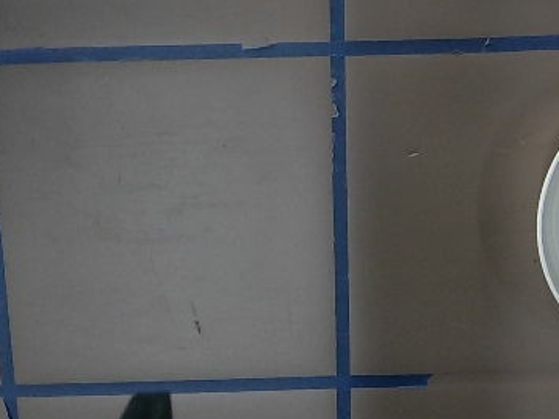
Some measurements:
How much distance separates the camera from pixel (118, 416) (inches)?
21.9
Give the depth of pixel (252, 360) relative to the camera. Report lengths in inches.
21.2
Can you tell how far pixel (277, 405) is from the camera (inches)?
21.5
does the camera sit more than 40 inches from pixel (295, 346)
No.
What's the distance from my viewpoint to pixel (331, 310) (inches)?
20.7
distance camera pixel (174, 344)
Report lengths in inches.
21.2
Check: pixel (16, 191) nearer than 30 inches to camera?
Yes.
